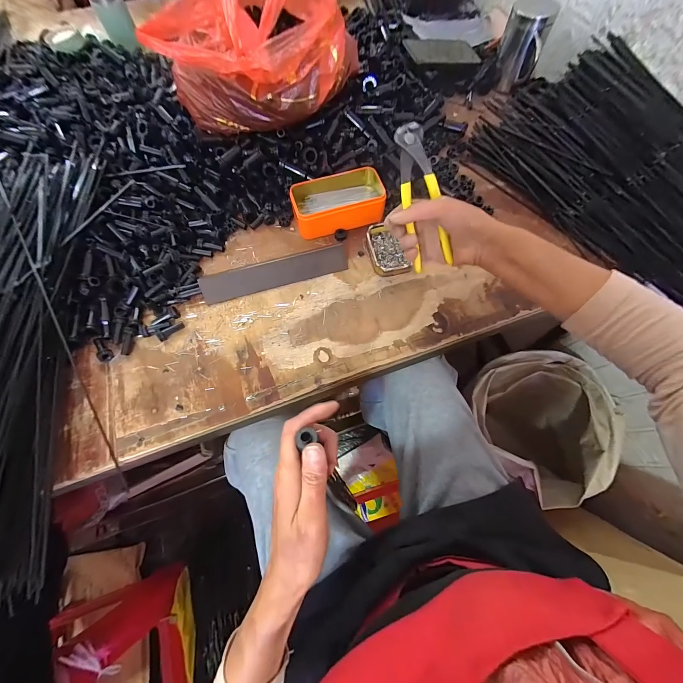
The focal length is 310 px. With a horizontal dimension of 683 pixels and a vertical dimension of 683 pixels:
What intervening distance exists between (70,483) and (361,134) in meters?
0.648

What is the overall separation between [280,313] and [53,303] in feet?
0.928

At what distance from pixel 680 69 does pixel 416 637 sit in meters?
0.778

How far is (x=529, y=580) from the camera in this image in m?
0.262

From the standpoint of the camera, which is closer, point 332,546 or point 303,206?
point 332,546

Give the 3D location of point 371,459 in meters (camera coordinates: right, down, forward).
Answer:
(0.100, 0.395, 1.033)

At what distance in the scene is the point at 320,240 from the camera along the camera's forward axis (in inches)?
20.06

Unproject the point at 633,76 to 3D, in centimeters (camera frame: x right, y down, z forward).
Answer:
(44.0, -40.0, 46.5)

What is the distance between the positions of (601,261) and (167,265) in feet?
2.117

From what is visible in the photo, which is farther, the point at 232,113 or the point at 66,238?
the point at 232,113

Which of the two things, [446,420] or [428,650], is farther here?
[446,420]

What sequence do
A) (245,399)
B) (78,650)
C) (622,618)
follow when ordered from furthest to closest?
(78,650) → (245,399) → (622,618)

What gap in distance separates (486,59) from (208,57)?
1.740ft

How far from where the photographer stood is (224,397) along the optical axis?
1.330 ft

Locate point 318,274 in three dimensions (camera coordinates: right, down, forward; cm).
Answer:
(-3.7, -10.6, 48.6)

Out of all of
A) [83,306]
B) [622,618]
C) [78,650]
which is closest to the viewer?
[622,618]

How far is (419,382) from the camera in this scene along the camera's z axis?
1.517 feet

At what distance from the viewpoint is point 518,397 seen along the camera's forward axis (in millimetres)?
1013

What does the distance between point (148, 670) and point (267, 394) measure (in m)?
1.013

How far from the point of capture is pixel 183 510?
991mm

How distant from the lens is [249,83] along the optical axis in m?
0.430

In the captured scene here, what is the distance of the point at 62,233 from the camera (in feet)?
1.378

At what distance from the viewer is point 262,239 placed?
507 mm
